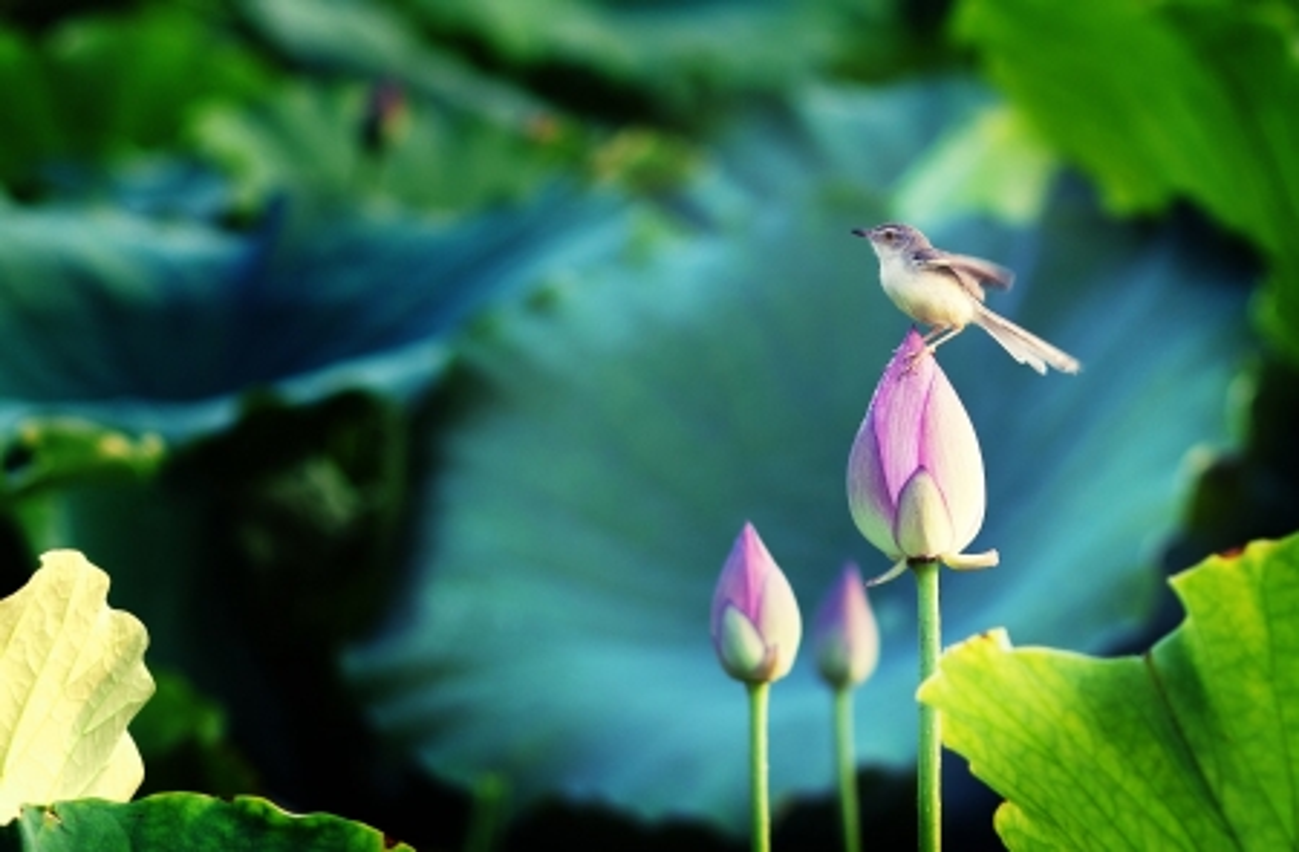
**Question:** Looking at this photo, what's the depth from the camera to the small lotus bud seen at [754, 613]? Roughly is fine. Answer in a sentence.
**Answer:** The range from the camera to the small lotus bud seen at [754, 613] is 135 centimetres.

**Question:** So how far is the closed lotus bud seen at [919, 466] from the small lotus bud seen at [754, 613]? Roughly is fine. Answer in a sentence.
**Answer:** The closed lotus bud seen at [919, 466] and the small lotus bud seen at [754, 613] sit about 13 centimetres from each other.

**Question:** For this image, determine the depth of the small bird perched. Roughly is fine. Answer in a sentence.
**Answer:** The distance between the camera and the small bird perched comes out to 135 centimetres.

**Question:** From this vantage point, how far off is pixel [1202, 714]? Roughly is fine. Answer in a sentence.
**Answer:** The distance between the lens and pixel [1202, 714] is 136 centimetres.

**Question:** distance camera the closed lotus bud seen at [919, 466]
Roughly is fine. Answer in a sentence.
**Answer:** From the viewpoint of this photo, the closed lotus bud seen at [919, 466] is 127 centimetres away.

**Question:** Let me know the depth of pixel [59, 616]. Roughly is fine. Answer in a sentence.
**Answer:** From where the picture was taken, pixel [59, 616] is about 132 centimetres away.

